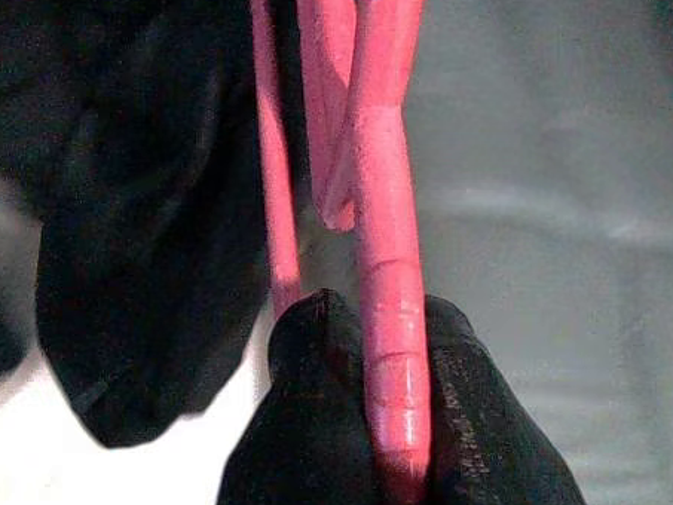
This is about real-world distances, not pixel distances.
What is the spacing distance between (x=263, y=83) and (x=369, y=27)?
2.62 inches

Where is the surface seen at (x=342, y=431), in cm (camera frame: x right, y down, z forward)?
(0.1, 1.9, 6.3)

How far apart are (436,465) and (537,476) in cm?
1.0

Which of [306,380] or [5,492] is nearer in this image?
[306,380]

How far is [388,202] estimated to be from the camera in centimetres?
6.9

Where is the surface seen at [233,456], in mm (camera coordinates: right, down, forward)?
(-11, 22, 65)

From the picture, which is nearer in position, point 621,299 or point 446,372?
point 446,372

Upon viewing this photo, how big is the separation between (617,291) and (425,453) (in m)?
0.50

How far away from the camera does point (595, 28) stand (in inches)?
29.72

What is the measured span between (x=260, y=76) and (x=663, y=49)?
82.3cm

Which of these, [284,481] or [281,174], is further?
[281,174]

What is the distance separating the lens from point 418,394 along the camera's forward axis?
0.06 meters

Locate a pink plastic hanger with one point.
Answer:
(385, 226)

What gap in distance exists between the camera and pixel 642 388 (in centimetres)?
46.1

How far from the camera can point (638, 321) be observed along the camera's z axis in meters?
0.50

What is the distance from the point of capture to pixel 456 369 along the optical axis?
6.9 centimetres

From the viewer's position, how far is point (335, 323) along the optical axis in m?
0.08

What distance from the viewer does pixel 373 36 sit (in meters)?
0.07
